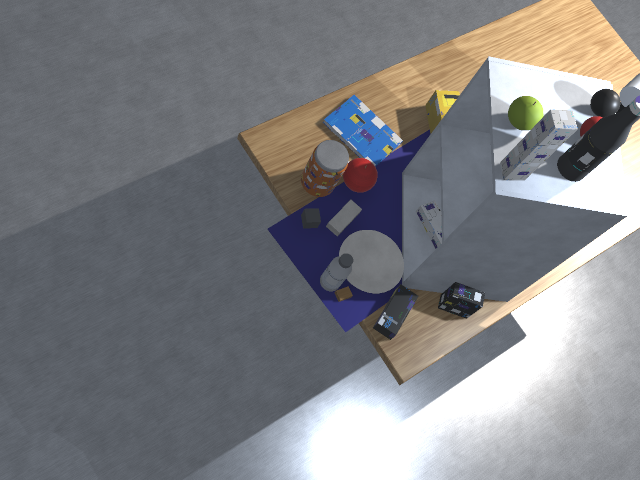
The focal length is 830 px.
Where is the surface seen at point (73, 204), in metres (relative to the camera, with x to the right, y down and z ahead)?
(-0.786, -0.113, 2.645)

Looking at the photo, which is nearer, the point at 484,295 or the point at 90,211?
the point at 484,295

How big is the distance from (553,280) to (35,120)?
172.3 centimetres

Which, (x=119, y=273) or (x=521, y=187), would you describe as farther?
(x=119, y=273)

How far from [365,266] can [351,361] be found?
791 millimetres

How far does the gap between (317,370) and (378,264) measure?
2.525 feet

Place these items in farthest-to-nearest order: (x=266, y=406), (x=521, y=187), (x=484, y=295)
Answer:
1. (x=266, y=406)
2. (x=484, y=295)
3. (x=521, y=187)

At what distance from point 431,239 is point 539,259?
31.4 cm

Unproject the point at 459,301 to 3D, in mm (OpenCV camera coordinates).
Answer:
(320, 141, 1906)

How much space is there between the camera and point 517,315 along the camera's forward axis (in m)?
2.90

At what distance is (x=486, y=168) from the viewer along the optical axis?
6.065ft

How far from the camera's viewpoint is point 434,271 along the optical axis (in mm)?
1869

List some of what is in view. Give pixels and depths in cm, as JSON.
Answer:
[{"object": "box", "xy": [538, 144], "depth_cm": 142.3}, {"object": "cube", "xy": [311, 218], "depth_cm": 193.7}]

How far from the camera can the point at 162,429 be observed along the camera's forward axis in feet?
8.01

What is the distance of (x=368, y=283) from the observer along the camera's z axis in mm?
1939

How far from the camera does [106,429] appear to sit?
2.40 m

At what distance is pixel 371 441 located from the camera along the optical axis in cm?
259.0

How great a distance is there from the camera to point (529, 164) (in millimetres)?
1489
